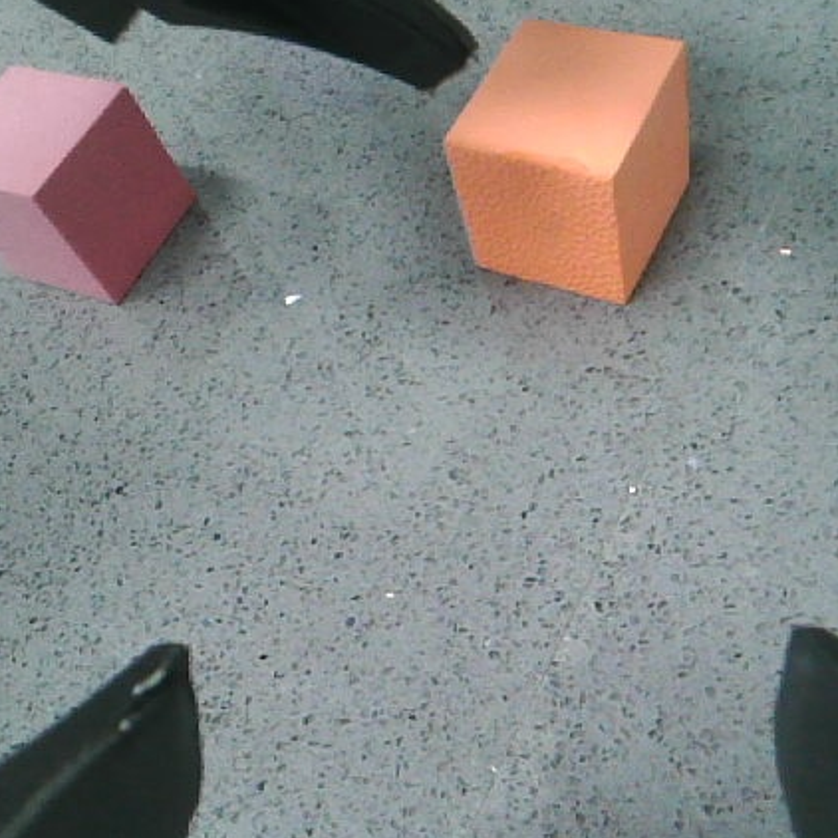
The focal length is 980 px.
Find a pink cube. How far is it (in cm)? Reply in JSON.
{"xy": [56, 167], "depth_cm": 34.5}
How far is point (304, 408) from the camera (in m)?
0.34
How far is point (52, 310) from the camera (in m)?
0.39
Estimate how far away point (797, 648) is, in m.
0.11
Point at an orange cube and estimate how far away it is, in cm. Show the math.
Location: (566, 147)
Opposite edges: (536, 280), (598, 31)
Size in the image = sqrt((598 - 536)**2 + (280 - 31)**2) = 257 px
True size ~ 8.4 cm
Depth = focal length * true size / size in the image = 980 * 8.4 / 257 = 32.0 cm
